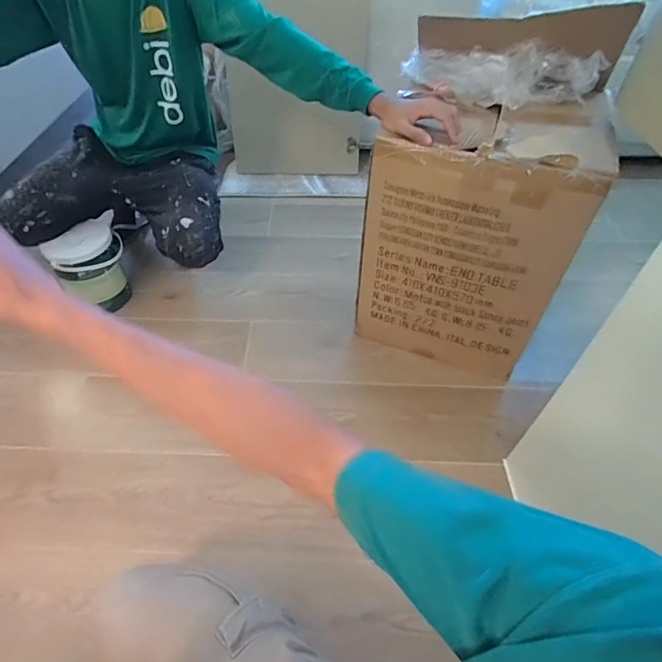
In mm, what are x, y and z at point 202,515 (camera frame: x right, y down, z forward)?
(-267, 382, 924)

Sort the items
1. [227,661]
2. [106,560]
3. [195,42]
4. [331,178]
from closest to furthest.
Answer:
[227,661]
[106,560]
[195,42]
[331,178]

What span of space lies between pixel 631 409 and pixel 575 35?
2.883 ft

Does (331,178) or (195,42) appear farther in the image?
(331,178)

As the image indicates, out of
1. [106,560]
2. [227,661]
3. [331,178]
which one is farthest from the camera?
[331,178]

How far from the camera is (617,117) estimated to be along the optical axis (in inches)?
36.09

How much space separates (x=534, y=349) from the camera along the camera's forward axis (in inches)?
52.46

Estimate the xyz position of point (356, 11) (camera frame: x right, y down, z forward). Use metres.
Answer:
(0.083, -1.069, 1.469)

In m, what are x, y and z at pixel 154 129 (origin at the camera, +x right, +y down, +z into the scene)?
(-0.470, -0.535, 1.149)

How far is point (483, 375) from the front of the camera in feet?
3.891

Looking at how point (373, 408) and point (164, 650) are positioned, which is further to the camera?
point (373, 408)

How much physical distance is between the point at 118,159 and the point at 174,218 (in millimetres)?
310

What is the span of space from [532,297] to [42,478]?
1.137m

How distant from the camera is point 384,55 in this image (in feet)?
5.228

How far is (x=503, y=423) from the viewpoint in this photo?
108.0 centimetres

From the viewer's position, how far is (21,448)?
3.258 feet

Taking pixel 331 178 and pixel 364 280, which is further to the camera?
pixel 331 178

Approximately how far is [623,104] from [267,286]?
1.002 metres

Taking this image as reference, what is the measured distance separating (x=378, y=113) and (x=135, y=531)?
963mm

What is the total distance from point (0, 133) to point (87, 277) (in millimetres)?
1199

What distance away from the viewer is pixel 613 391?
0.605 m

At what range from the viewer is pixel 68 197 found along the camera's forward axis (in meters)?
1.123

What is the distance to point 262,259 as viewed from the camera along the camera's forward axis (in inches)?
55.99
